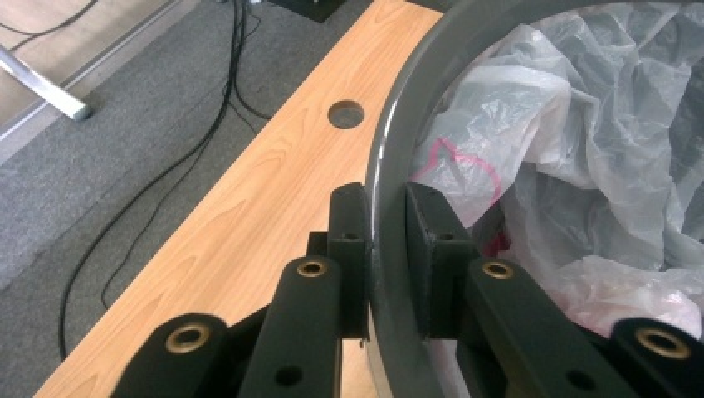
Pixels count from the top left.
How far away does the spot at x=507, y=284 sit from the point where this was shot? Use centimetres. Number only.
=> 6.7
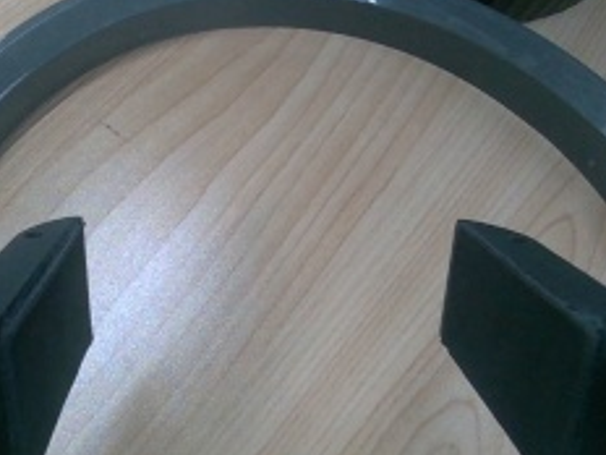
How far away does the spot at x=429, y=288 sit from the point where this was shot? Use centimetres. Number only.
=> 18.1
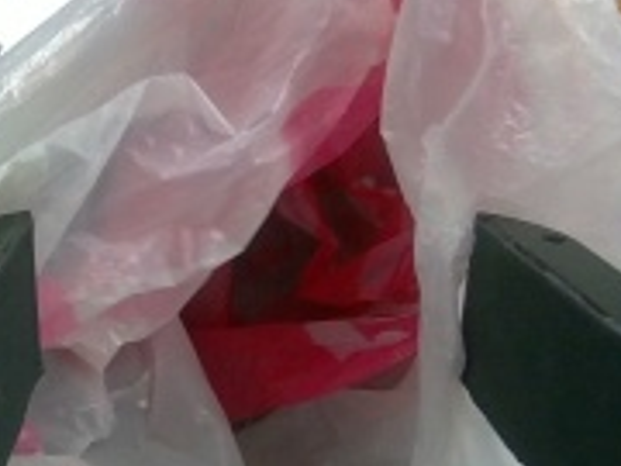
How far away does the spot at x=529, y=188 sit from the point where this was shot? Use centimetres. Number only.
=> 11.0
